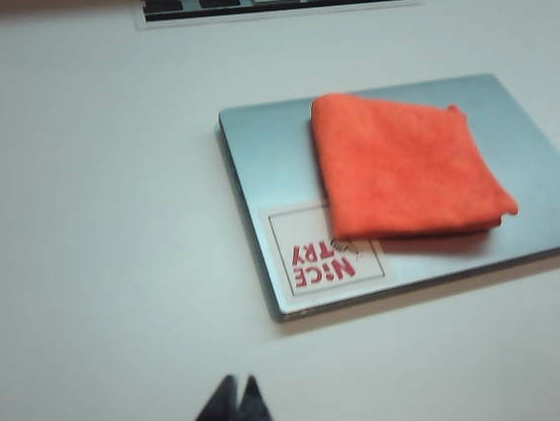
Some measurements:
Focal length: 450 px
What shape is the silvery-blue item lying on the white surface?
A flat rectangle with rounded corners
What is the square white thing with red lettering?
A sticker
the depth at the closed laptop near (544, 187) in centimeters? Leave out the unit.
42.7
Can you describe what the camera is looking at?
A closed, silvery-blue laptop lies on a plain white surface, with a folded orange cloth resting on top of it. A square sticker with red lettering is on one corner of the lid. Part of a dark item with a pale border shows at the top edge, and dark gripper tips show at the bottom.
